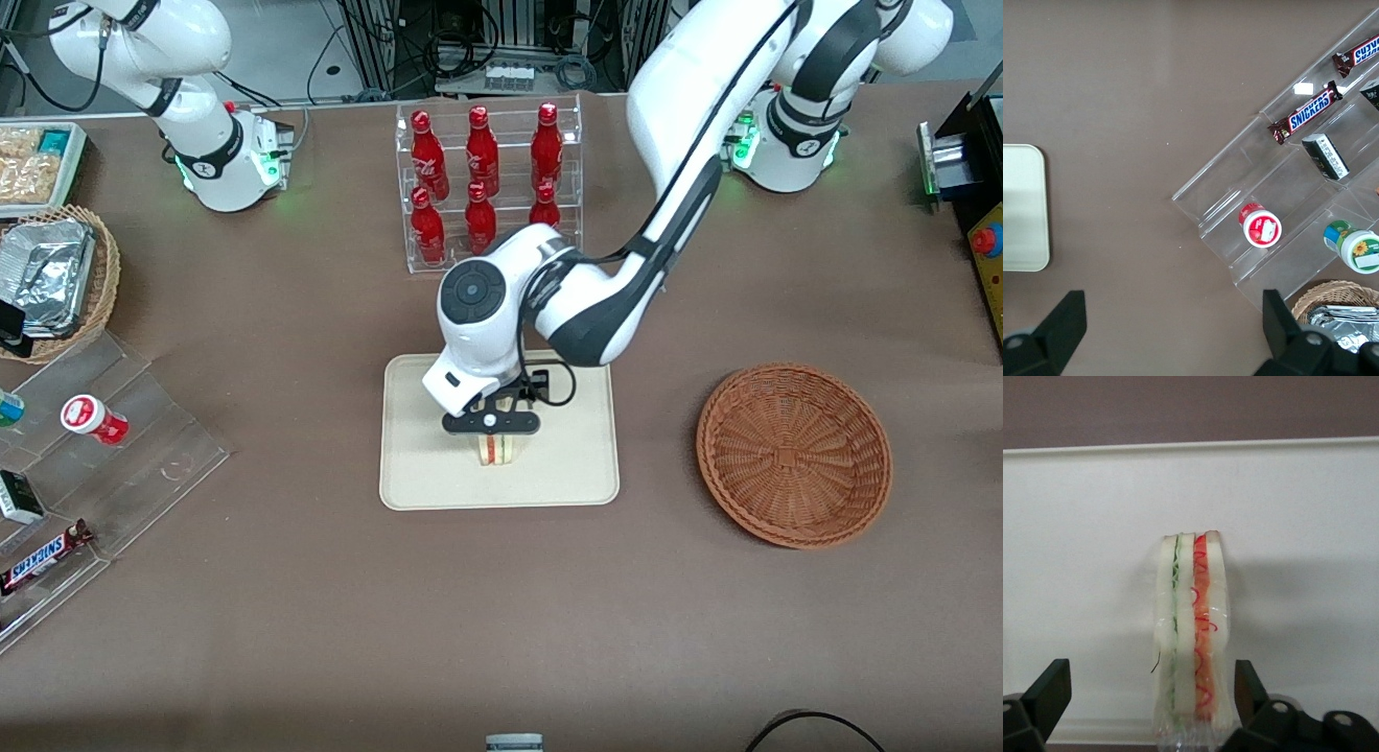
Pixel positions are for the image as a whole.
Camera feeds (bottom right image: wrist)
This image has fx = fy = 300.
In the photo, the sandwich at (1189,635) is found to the right of the gripper.
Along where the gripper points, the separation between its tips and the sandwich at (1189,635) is 0.037 metres.
